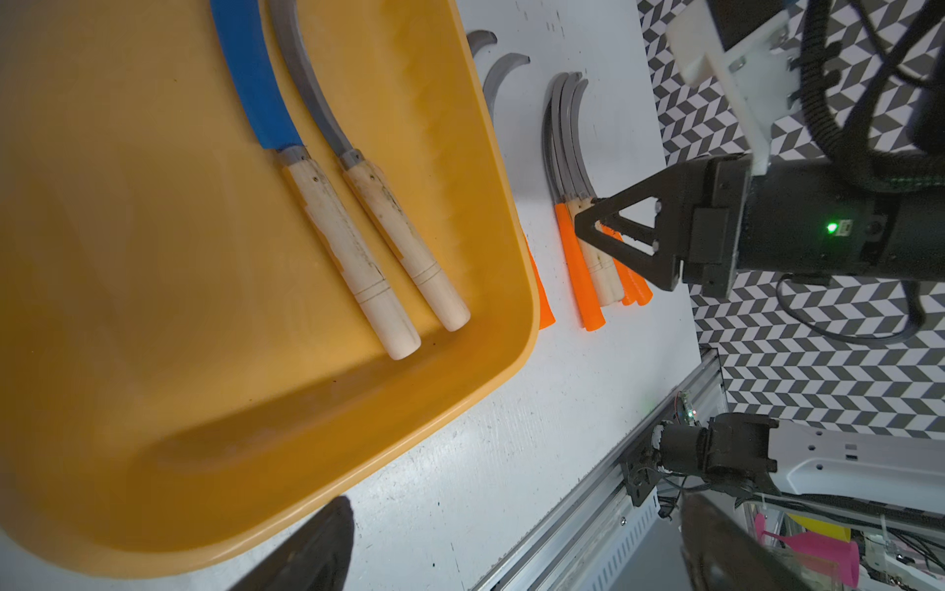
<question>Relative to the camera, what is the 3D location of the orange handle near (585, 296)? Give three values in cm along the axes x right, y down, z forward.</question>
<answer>(11.2, -1.4, 38.9)</answer>
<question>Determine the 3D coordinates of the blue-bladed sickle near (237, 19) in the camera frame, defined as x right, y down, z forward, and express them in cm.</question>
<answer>(-14.6, -15.7, 19.1)</answer>
